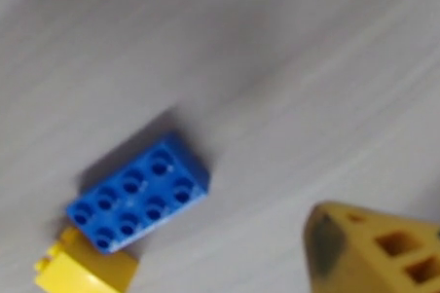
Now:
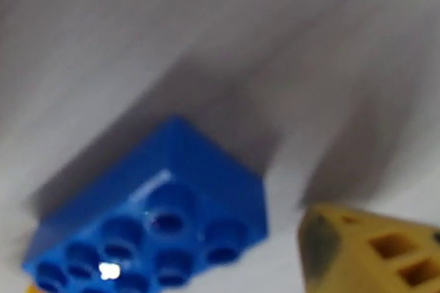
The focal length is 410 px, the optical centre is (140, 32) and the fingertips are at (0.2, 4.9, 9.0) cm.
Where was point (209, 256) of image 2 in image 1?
[175, 196]
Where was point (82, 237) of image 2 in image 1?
[111, 182]
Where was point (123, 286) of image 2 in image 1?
[124, 220]
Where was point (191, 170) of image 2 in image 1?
[174, 150]
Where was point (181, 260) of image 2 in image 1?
[160, 200]
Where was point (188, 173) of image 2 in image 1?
[172, 149]
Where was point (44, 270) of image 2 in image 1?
[80, 206]
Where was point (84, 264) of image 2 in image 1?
[108, 198]
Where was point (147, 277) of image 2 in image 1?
[139, 214]
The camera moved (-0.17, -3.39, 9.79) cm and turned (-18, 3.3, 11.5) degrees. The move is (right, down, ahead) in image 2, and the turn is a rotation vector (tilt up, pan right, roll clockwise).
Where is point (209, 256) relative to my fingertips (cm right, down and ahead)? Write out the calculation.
Same point in image 1: (175, 196)
Lens distortion: small
Corrected for the turn = (175, 196) rotated by (18, -3.3, -11.5) degrees = (167, 53)
Disparity in y = 53 − 256 = -203 px
Pixels from centre = 53 − 32 = 21 px
Depth = (focal length × move down − pixels from centre × move ahead) / disparity = (410 × (-3.39) − 21 × 9.79) / (-203) = (-1389.9 − 205.59) / (-203) = -1595.49 / (-203) = 7.9 cm
Right of the camera ≈ 1.5 cm
Down from the camera ≈ 5.0 cm
From the fingertips = (right, down, depth) − fingertips = (1.5, 5.0, 7.9) − (0.2, 4.9, 9.0) = (1.3, 0.1, -1.1) cm
Between the fingers? yes
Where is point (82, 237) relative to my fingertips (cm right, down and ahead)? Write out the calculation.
Same point in image 1: (111, 182)
Lens distortion: small
Corrected for the turn = (111, 182) rotated by (18, -3.3, -11.5) degrees = (106, 53)
Disparity in y = 53 − 237 = -184 px
Pixels from centre = 53 − 32 = 21 px
Depth = (focal length × move down − pixels from centre × move ahead) / disparity = (410 × (-3.39) − 21 × 9.79) / (-184) = (-1389.9 − 205.59) / (-184) = -1595.49 / (-184) = 8.7 cm
Right of the camera ≈ -1.4 cm
Down from the camera ≈ 4.9 cm
From the fingertips = (right, down, depth) − fingertips = (-1.4, 4.9, 8.7) − (0.2, 4.9, 9.0) = (-1.6, 0.0, -0.3) cm
Between the fingers? yes
